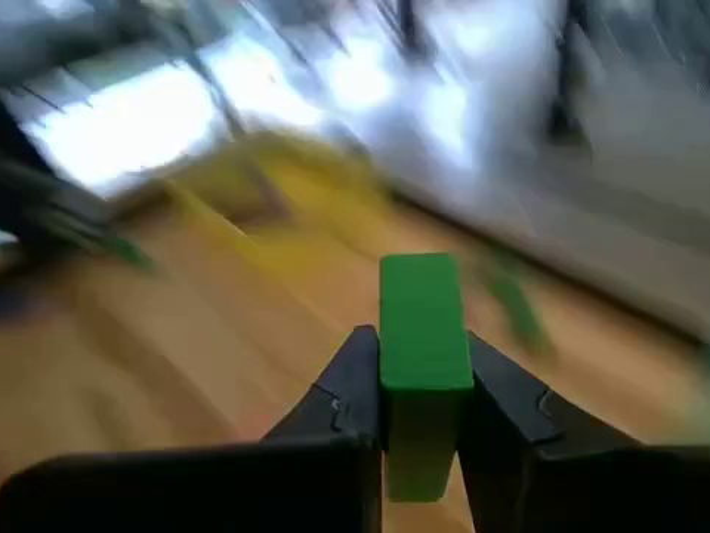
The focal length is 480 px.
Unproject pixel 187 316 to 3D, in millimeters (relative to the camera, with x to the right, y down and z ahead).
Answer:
(-185, 55, 545)

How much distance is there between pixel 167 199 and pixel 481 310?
48.2 cm

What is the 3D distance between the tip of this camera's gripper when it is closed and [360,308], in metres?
0.40

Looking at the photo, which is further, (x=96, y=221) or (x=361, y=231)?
(x=96, y=221)

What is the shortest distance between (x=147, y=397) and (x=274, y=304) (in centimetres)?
15.3

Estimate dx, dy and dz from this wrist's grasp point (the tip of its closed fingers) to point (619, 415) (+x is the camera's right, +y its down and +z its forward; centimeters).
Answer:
(19.8, 10.2, 26.9)

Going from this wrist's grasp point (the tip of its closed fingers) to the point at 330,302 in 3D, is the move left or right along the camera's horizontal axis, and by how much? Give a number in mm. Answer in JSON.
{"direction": "left", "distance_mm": 43}

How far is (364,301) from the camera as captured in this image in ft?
1.70

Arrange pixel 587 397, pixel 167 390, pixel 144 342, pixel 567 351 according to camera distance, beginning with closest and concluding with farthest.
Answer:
pixel 587 397
pixel 567 351
pixel 167 390
pixel 144 342

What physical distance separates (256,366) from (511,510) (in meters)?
0.43

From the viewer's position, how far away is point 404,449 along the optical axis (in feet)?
0.30

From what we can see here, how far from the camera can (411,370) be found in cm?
8.1

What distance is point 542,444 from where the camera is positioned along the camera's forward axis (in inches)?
2.33

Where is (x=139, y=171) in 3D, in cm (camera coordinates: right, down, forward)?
(-33.9, -15.1, 78.3)

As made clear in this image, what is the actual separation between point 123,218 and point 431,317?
26.98 inches

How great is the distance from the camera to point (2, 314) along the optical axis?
597 mm

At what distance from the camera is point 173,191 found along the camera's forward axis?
66.2cm

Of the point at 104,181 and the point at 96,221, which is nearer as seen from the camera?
the point at 96,221

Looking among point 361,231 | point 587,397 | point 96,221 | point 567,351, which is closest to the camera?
point 587,397

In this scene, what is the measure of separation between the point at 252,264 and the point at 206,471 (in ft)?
1.85

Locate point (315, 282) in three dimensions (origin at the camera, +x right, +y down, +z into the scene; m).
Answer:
(-0.044, 0.018, 0.554)

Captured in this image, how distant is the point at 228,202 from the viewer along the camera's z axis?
711mm

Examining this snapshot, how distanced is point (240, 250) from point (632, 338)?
0.44m

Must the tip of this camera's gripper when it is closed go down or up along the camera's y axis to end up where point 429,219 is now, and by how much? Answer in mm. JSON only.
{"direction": "up", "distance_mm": 78}

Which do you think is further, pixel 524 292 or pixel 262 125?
pixel 262 125

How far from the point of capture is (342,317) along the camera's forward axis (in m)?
0.51

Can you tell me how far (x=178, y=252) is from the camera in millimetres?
636
